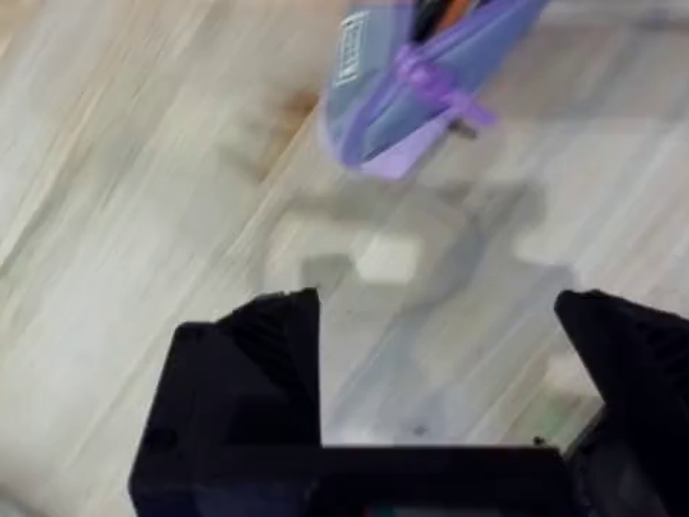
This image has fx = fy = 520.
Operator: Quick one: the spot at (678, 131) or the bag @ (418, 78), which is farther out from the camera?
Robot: The spot at (678, 131).
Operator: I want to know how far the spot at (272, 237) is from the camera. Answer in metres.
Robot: 0.387 metres.
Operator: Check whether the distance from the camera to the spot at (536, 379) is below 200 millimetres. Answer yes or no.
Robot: No.
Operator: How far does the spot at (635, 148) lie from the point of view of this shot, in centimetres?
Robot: 35.9 centimetres.
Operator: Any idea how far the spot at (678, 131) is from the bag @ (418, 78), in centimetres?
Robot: 19.7 centimetres.
